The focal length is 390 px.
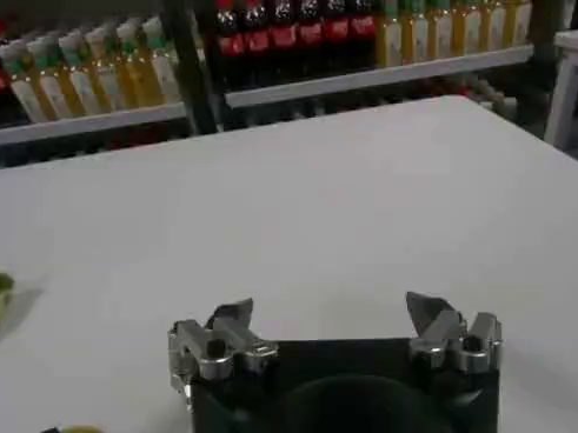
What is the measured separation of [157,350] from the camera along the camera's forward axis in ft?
0.922

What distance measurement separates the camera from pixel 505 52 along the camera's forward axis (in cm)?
104.7

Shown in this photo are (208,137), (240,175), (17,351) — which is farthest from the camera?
(208,137)

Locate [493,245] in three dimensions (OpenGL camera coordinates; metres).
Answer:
(0.175, -0.025, -0.317)

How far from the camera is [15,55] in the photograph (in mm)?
1043

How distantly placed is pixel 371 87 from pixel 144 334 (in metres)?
1.164

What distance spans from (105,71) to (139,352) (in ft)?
3.225

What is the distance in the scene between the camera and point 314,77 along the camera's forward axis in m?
1.082

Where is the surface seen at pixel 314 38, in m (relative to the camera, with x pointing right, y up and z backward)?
(0.071, 0.474, -1.042)

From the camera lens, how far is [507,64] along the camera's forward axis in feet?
3.507

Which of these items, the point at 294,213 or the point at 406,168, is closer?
the point at 294,213

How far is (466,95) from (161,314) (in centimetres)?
117.9

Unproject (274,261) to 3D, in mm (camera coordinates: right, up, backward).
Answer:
(-12, -40, -345)

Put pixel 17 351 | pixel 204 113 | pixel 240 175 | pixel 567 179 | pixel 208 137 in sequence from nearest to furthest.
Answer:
pixel 17 351 → pixel 567 179 → pixel 240 175 → pixel 208 137 → pixel 204 113

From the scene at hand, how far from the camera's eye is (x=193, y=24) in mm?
931

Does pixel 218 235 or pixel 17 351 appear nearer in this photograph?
pixel 17 351

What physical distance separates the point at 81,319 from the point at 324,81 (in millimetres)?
910

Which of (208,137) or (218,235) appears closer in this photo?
(218,235)

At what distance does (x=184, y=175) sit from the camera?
52.5 cm

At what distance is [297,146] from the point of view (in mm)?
554

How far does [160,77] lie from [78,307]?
2.881ft

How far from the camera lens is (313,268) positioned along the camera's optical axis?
0.329 m

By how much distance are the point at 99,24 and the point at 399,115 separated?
1.032 meters
